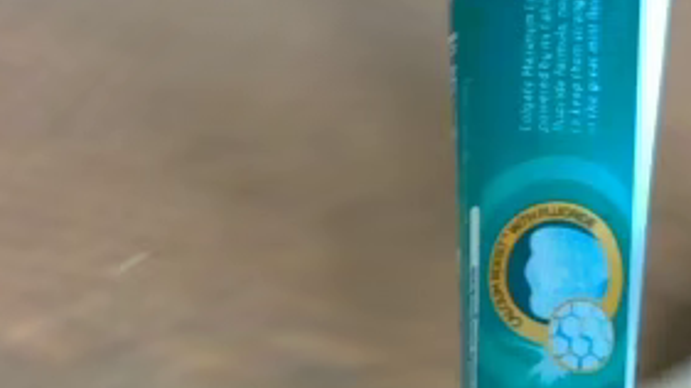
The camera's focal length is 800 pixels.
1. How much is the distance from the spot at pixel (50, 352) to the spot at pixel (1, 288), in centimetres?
The distance from the spot at pixel (50, 352) to the spot at pixel (1, 288) is 3.4 centimetres.
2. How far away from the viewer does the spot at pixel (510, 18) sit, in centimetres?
The spot at pixel (510, 18) sits 7.4 centimetres from the camera.
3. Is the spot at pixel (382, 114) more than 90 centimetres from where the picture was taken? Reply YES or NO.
NO
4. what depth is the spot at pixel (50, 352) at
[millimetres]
The spot at pixel (50, 352) has a depth from the camera of 341 millimetres.
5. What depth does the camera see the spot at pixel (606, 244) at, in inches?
The spot at pixel (606, 244) is at a depth of 2.8 inches.
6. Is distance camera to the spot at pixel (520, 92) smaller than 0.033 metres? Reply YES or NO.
NO
